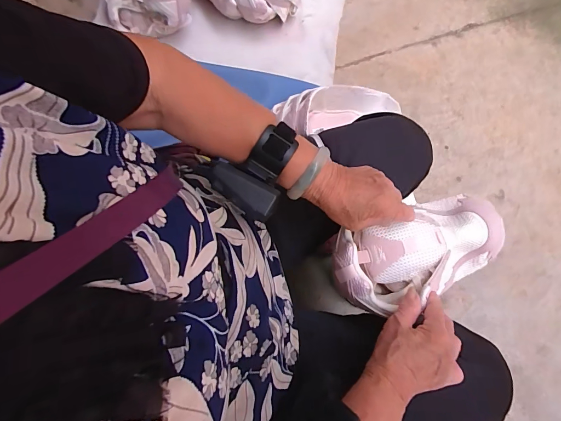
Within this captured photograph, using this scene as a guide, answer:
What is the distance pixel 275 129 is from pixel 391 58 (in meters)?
0.820

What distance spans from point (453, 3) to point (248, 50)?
686 millimetres

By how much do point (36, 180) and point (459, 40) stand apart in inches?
46.62

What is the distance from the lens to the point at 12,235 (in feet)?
0.558

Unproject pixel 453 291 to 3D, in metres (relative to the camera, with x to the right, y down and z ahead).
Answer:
(0.423, 0.198, 0.778)

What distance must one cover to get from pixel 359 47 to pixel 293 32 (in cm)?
21.1

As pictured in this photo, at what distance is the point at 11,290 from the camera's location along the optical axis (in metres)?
0.165

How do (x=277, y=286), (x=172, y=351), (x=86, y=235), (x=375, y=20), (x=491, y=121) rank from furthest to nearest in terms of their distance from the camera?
(x=375, y=20) → (x=491, y=121) → (x=277, y=286) → (x=172, y=351) → (x=86, y=235)

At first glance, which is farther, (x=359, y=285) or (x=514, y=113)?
(x=514, y=113)

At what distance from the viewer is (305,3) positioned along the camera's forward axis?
3.477 feet

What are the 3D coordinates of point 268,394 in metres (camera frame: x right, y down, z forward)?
(-0.011, 0.181, 0.332)

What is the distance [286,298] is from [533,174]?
0.853 meters

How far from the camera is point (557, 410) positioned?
0.690m

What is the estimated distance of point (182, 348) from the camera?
0.239 m

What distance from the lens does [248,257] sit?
0.344 metres

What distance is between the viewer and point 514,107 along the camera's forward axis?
914 mm

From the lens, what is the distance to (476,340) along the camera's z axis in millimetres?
407

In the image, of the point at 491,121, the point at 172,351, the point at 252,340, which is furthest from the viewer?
the point at 491,121

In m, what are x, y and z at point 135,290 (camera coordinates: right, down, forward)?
(-0.090, 0.050, 0.217)

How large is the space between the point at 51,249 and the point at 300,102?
0.481m

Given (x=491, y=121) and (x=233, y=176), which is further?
(x=491, y=121)

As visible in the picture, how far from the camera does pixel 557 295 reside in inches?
29.82

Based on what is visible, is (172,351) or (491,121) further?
(491,121)
